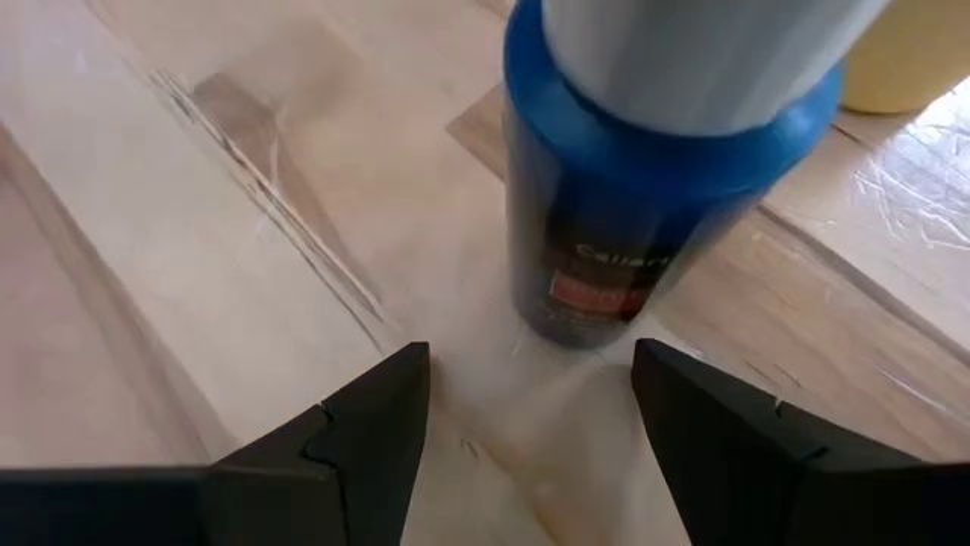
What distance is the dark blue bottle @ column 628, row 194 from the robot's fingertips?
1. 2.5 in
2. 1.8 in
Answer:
1
